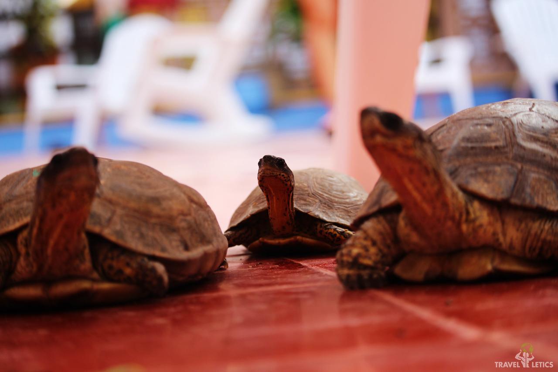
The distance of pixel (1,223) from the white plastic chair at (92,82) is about 3.10 meters.
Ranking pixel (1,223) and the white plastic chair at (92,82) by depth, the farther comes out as the white plastic chair at (92,82).
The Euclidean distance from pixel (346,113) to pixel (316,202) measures 0.29 meters.
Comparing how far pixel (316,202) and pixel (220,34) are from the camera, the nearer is pixel (316,202).
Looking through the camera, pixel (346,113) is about 1.49 meters away.
